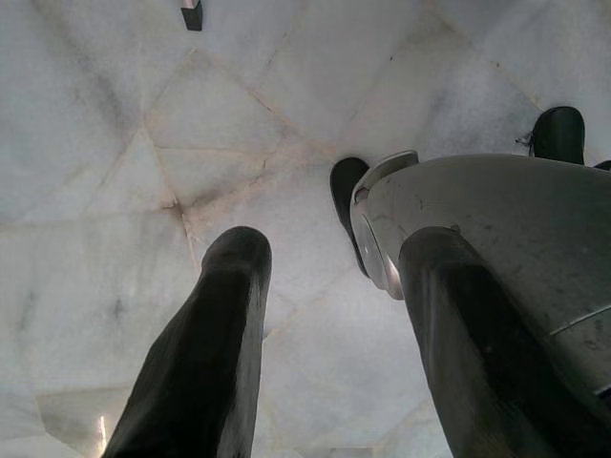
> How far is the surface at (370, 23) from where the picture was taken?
About 526 mm.
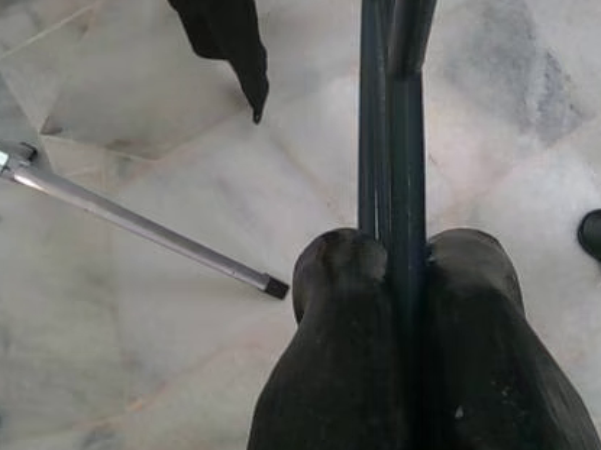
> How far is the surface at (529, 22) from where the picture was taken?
About 766 mm.
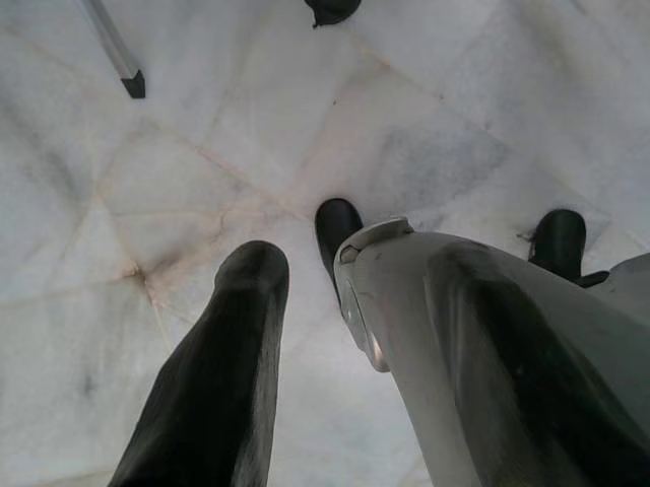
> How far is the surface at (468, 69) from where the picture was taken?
About 552 mm.
